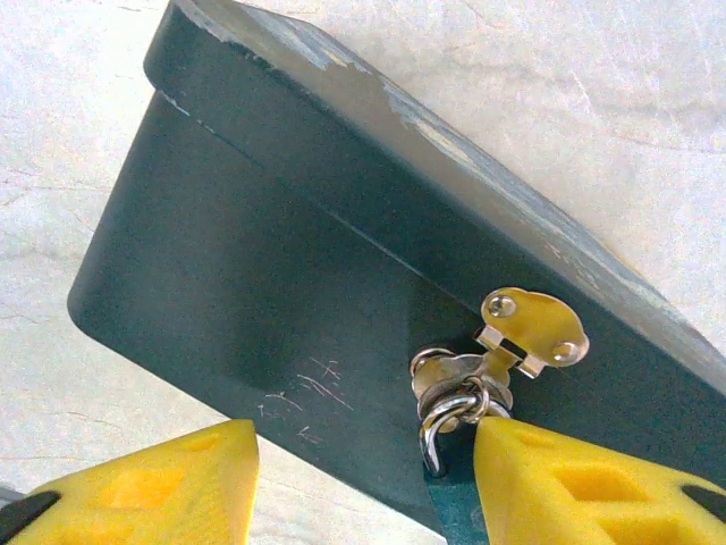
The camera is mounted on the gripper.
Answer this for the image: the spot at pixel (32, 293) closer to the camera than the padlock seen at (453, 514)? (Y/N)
N
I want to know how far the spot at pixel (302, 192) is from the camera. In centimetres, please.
approx. 7.9 centimetres
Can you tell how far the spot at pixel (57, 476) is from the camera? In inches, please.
approx. 12.2 inches
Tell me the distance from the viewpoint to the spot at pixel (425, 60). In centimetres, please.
approx. 18.3 centimetres
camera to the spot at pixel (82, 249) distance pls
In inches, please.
approx. 9.2 inches
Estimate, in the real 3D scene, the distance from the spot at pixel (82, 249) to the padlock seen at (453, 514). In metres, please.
approx. 0.225 metres
